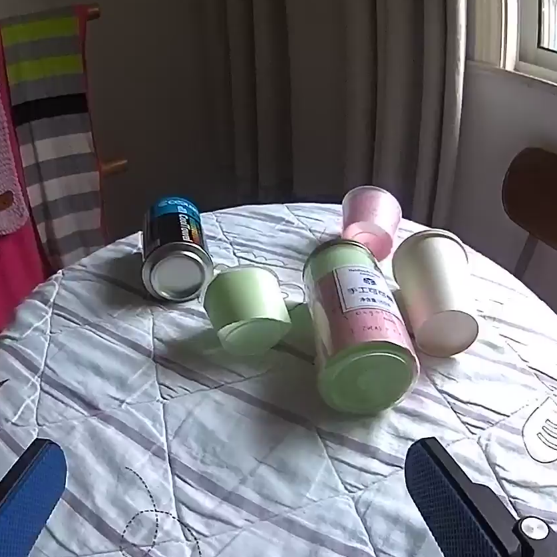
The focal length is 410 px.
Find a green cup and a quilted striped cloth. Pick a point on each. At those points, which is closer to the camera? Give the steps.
Green cup: at (243, 298), depth ≈ 29.0 cm
Quilted striped cloth: at (40, 46), depth ≈ 75.4 cm
Depths: 29.0 < 75.4
Closer: green cup
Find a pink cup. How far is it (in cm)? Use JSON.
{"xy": [369, 208], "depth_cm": 39.1}
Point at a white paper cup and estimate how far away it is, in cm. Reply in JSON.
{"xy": [432, 274], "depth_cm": 29.4}
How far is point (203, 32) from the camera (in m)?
1.201
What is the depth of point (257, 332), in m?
0.295
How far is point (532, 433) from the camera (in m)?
0.226
